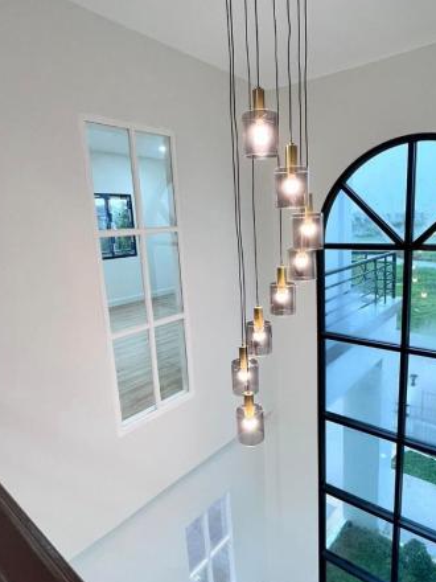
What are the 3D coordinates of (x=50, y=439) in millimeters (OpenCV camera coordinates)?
(-932, 849, 2208)

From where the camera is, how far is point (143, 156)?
8.42 feet

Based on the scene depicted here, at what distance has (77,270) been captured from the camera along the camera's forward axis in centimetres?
223

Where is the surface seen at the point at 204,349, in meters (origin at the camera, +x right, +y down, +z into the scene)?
(-0.09, 0.49, 3.06)

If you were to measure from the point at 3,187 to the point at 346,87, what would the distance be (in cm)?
253

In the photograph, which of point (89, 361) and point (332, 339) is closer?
point (89, 361)

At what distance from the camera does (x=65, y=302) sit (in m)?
2.20

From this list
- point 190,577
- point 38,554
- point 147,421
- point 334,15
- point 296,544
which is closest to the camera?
point 38,554

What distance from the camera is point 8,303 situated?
1.99 m

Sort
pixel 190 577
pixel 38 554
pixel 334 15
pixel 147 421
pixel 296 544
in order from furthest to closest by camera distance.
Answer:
pixel 296 544 → pixel 190 577 → pixel 147 421 → pixel 334 15 → pixel 38 554

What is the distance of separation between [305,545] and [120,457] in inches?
105

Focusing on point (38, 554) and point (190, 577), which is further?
point (190, 577)

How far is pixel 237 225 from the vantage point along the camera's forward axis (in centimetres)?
321

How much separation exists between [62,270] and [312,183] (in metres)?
2.14

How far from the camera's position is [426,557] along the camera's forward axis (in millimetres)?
3075

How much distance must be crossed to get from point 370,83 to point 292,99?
28.2 inches

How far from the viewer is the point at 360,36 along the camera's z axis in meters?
2.30

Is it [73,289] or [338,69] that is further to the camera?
[338,69]

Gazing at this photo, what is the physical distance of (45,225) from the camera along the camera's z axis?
82.5 inches

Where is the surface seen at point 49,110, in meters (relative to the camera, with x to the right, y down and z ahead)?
(-0.88, -0.96, 2.07)

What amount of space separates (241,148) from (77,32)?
4.74ft

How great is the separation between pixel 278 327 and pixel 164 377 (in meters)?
1.30

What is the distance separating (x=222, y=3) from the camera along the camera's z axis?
2.05 m
